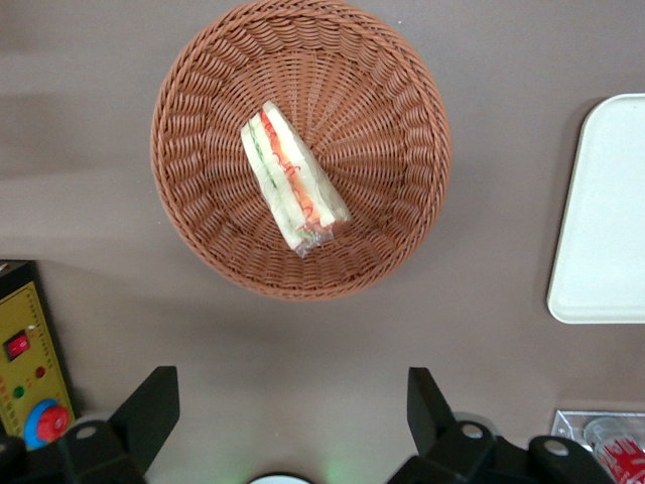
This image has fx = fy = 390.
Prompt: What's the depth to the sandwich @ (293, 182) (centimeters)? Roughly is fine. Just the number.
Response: 34

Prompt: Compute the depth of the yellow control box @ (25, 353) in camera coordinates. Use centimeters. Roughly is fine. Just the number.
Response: 48

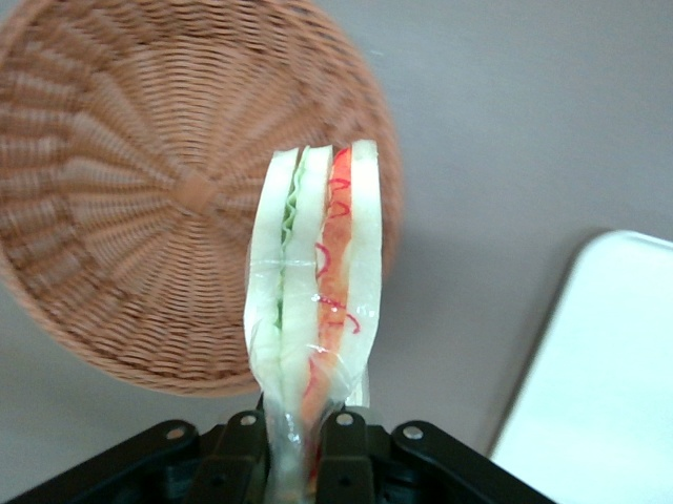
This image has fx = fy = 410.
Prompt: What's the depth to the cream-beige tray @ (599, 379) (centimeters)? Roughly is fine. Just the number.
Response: 34

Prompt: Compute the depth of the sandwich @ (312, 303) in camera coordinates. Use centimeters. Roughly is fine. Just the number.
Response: 13

